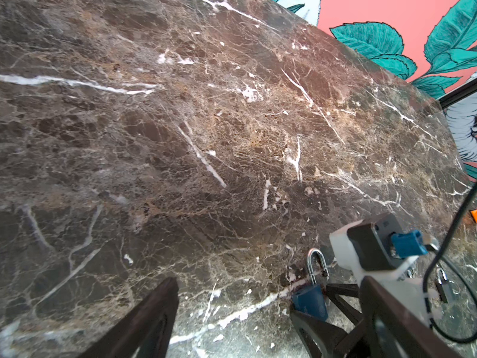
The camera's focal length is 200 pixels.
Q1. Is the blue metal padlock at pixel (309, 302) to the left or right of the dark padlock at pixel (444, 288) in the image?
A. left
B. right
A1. A

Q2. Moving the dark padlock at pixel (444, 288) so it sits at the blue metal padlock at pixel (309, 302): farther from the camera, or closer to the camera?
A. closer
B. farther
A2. A

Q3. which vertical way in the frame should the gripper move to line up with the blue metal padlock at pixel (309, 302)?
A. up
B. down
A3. B

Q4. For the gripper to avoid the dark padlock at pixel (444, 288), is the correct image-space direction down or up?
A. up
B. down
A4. A

